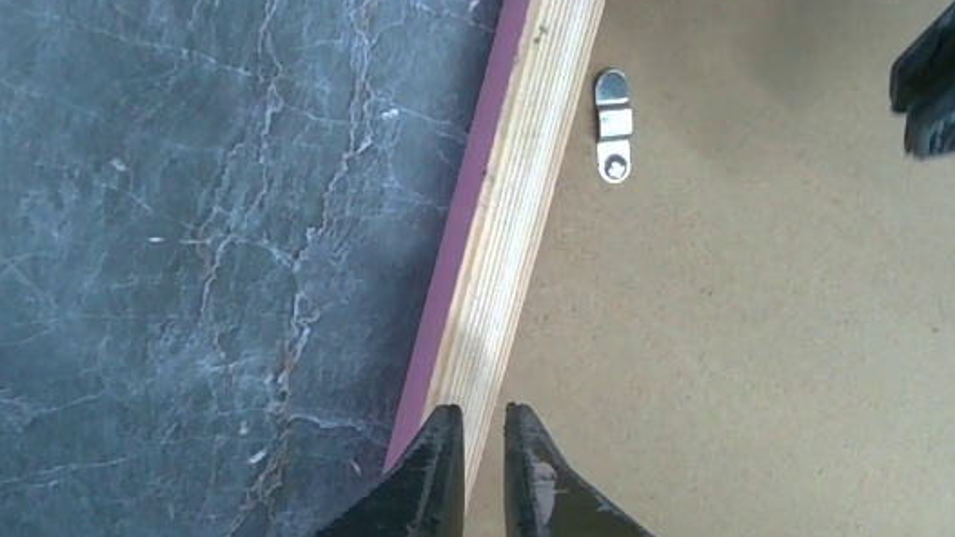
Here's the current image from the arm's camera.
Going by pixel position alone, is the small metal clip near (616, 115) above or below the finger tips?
above

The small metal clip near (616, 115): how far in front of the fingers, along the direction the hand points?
6.2 cm

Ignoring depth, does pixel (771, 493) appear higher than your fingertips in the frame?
no

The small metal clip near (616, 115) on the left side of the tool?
no

